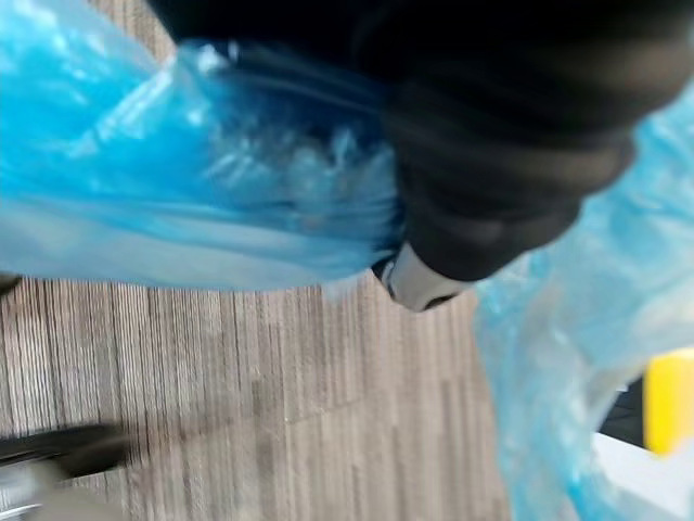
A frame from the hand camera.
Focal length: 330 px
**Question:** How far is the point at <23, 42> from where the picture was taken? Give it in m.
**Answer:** 0.077 m.

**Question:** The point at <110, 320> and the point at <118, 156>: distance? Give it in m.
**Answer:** 0.499 m.

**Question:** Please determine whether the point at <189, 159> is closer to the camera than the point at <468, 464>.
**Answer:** Yes.

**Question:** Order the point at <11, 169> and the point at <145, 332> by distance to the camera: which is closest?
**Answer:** The point at <11, 169>.

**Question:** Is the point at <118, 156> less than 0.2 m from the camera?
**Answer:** Yes.

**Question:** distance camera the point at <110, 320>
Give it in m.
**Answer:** 0.471 m.

